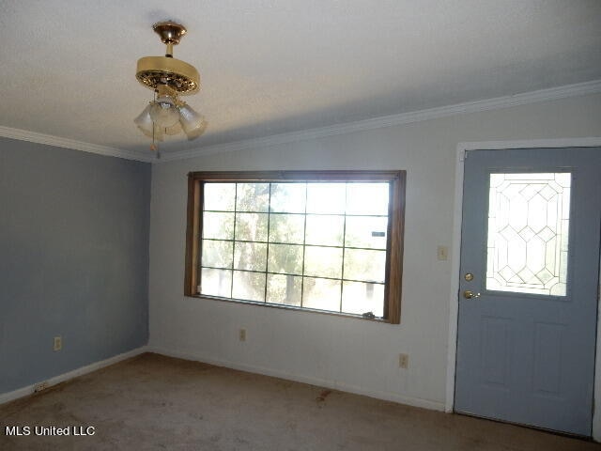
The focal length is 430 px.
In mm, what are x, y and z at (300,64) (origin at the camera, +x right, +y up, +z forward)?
(2, 823, 2195)

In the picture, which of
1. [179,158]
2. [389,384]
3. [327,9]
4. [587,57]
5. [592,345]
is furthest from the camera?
[179,158]

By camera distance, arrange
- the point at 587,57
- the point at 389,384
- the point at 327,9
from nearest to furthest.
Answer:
the point at 327,9, the point at 587,57, the point at 389,384

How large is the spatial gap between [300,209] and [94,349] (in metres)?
2.24

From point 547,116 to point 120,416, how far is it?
11.9ft

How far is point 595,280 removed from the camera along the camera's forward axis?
2854mm

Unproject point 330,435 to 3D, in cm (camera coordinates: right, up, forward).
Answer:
(20, -139, 284)

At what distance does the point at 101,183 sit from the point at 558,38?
354 centimetres

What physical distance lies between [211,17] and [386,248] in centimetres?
231

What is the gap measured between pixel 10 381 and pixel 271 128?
2.75 metres

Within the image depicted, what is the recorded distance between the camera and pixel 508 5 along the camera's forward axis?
5.55 feet

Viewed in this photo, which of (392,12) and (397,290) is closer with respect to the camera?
(392,12)

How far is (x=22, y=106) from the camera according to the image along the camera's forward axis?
262 centimetres

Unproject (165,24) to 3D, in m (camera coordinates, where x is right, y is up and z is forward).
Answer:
(-0.53, 0.79, 1.69)

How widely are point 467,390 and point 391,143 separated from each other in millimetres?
1962

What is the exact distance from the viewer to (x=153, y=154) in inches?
166

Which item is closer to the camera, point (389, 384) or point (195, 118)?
point (195, 118)

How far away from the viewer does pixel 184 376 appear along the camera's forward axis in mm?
3775

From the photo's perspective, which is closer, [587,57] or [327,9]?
[327,9]

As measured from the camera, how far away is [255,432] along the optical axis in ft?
9.34

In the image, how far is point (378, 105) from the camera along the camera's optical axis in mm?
3066

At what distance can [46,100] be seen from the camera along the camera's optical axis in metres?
2.52

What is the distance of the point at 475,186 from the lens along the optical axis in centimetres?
315
